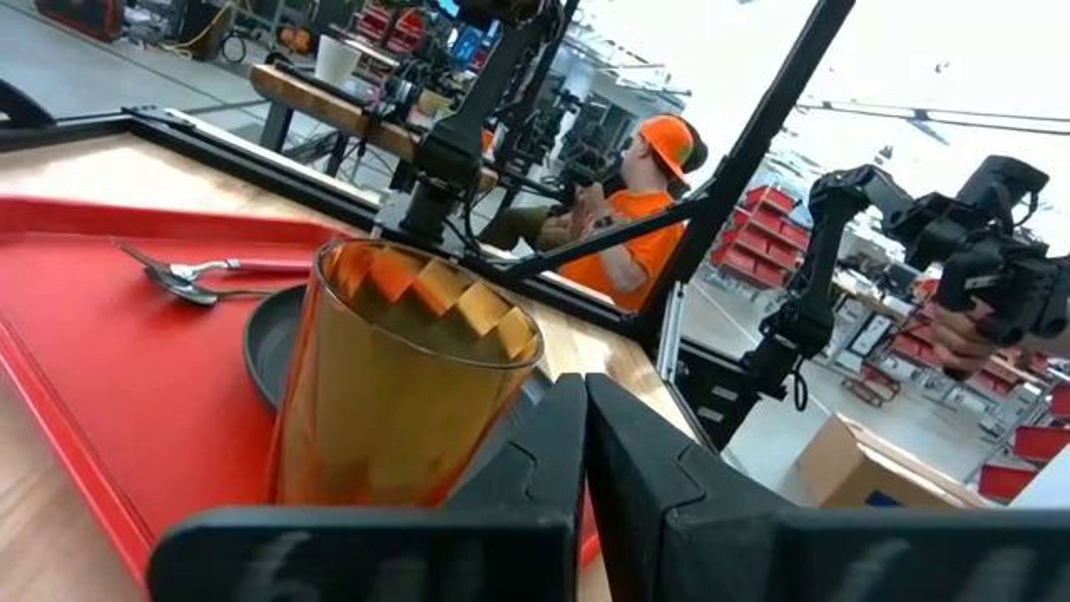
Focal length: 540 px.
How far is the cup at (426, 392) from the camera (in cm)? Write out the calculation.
True size ≈ 7.8 cm
Endpoints: (293, 363), (505, 410)
Size in pixels = √((505 − 293)² + (410 − 363)²) = 217 px
Distance = focal length × true size / size in pixels = 540 × 7.8 / 217 = 19.4 cm
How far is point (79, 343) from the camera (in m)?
0.329
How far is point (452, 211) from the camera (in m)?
0.743
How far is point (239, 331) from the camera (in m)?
0.410
